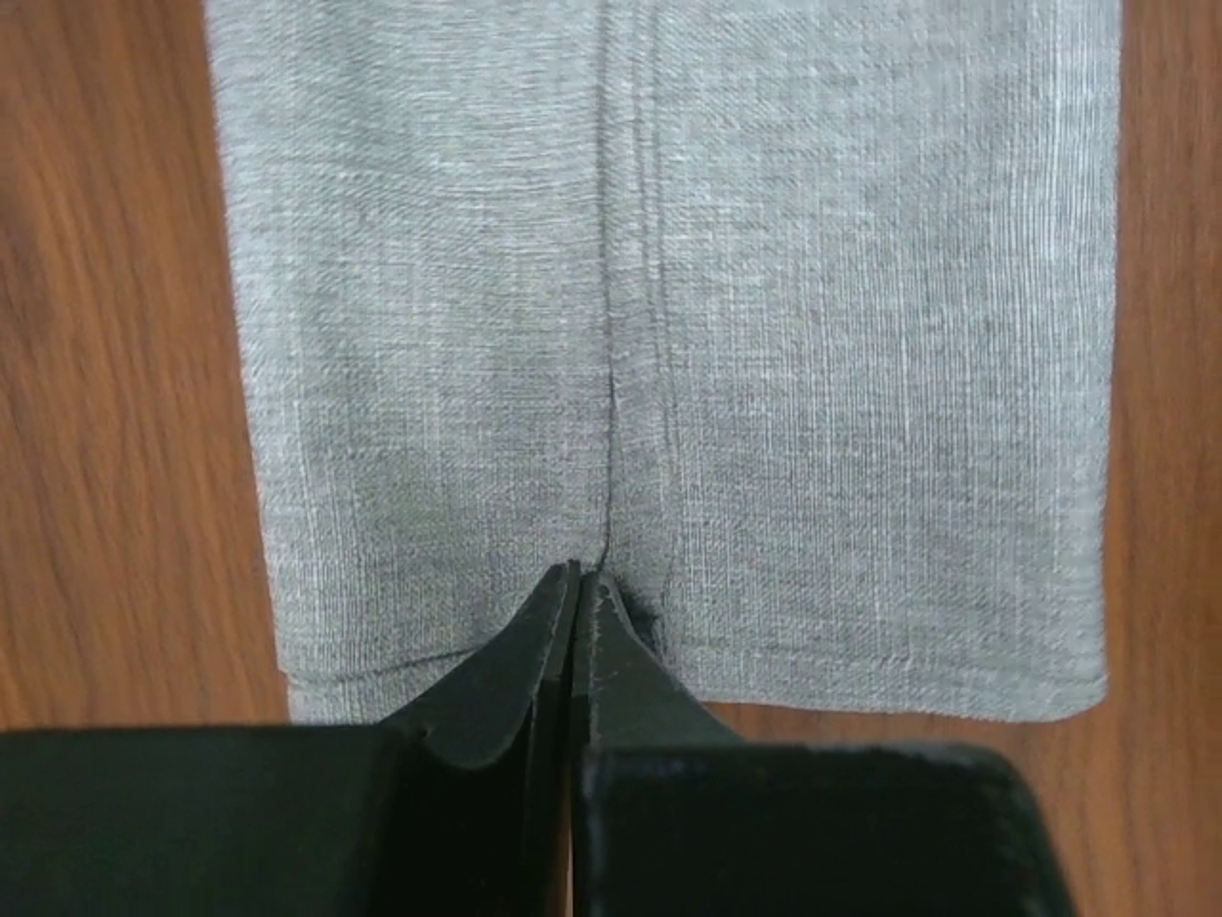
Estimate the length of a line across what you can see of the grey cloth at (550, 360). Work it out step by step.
Physical span ≈ 16.1 cm
Edge pixels: (245, 360), (1110, 360)
Span in the image = 1110 - 245 = 865 px
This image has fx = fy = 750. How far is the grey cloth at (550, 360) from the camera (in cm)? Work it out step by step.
Distance = focal length · physical span / span in the image = 750 · 16.1 / 865 = 14.0 cm
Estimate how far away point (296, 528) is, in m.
0.15
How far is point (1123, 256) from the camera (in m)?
0.14
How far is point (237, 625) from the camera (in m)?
0.17
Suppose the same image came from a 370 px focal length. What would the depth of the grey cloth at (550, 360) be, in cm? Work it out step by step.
Distance = focal length · physical span / span in the image = 370 · 16.1 / 865 = 6.9 cm
